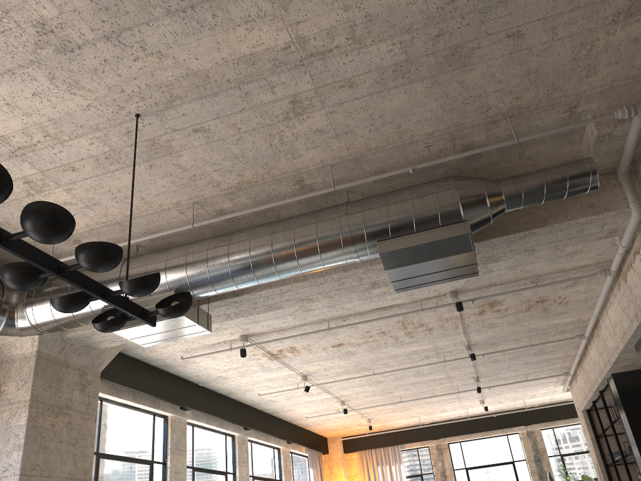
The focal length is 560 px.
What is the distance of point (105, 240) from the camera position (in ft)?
15.5

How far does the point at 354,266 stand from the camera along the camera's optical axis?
184 inches

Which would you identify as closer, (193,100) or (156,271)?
(193,100)

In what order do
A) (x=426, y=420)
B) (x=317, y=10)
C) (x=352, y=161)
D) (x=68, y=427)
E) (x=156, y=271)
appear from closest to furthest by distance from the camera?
(x=317, y=10)
(x=352, y=161)
(x=156, y=271)
(x=68, y=427)
(x=426, y=420)

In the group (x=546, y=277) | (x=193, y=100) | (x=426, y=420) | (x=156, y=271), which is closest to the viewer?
(x=193, y=100)

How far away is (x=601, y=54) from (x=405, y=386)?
782 cm

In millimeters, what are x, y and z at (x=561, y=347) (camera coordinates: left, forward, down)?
(-3859, 8902, 1711)

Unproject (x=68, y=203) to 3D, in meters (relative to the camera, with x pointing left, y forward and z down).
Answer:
(1.90, 4.19, -0.28)

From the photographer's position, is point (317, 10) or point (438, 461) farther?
point (438, 461)

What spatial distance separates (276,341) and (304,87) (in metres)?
4.10

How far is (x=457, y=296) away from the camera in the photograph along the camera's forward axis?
6398 mm

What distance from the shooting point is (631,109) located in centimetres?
356

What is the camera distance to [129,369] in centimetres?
694

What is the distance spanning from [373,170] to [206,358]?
170 inches

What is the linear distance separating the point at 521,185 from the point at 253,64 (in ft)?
6.64

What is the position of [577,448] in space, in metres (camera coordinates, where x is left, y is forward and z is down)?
(-6.09, 13.16, 4.93)

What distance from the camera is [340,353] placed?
7903mm

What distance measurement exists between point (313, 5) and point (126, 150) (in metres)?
1.65

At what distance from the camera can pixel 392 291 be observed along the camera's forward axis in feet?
19.9

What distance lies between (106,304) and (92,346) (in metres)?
1.33

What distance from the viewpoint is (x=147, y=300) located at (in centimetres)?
441

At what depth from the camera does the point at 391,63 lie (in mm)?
3281

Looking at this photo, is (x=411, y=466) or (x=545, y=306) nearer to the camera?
(x=545, y=306)
